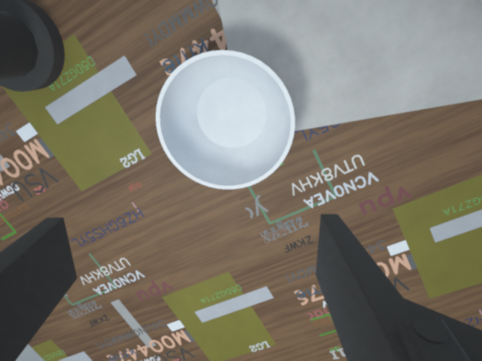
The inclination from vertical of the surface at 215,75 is 45°.
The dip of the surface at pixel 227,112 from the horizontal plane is 0°.
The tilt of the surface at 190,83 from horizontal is 58°.
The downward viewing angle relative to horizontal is 67°.
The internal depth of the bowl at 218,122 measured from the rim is 5.2 centimeters.
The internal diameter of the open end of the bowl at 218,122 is 11.7 centimeters.
